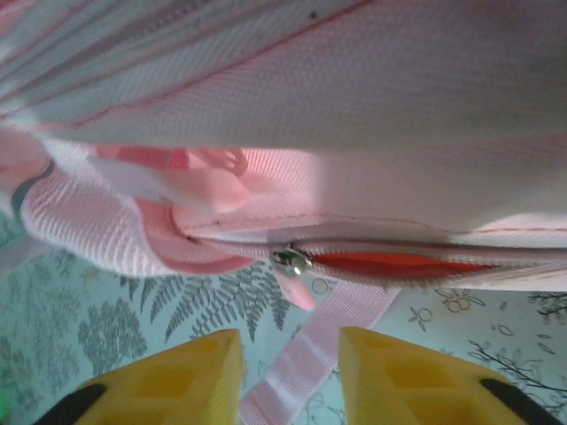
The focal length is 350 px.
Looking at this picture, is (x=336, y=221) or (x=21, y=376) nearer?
(x=336, y=221)

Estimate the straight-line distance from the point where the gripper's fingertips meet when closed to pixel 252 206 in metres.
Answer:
0.039

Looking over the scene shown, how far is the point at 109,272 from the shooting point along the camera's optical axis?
0.260 meters

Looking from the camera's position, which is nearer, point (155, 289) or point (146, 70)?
point (146, 70)

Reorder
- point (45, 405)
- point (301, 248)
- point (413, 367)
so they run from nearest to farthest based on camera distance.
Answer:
1. point (413, 367)
2. point (301, 248)
3. point (45, 405)

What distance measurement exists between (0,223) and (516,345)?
1.451 feet

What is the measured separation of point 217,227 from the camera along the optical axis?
0.098 metres

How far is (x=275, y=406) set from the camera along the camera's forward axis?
0.174 m

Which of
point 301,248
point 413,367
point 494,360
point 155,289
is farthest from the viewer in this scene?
point 155,289

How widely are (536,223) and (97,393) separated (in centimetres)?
9.7

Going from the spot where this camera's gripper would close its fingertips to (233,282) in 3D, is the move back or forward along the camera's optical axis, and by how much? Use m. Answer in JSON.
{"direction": "forward", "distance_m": 0.112}

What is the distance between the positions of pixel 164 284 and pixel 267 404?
0.341 feet

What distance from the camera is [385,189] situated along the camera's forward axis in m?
0.083

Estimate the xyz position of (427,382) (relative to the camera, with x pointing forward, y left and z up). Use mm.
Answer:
(71, -29, -35)

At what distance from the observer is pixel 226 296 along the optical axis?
206 mm

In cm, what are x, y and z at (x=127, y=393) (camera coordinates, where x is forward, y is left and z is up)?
(6.1, 2.8, -3.2)

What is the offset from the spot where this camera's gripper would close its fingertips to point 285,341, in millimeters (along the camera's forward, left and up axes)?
(90, 1, -33)

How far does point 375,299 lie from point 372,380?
10.2 cm

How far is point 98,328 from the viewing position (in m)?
0.255

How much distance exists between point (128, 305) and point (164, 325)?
0.039 metres

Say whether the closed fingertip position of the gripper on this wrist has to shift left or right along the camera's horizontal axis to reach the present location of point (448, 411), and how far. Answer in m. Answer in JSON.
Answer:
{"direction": "right", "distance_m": 0.027}

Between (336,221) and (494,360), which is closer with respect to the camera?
(336,221)

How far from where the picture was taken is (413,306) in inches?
6.18

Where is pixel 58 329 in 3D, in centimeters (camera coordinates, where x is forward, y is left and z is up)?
(27.7, 18.4, -9.5)

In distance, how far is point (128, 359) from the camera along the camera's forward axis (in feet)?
0.772

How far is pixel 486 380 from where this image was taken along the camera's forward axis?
6.3 cm

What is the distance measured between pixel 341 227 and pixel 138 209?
0.055 metres
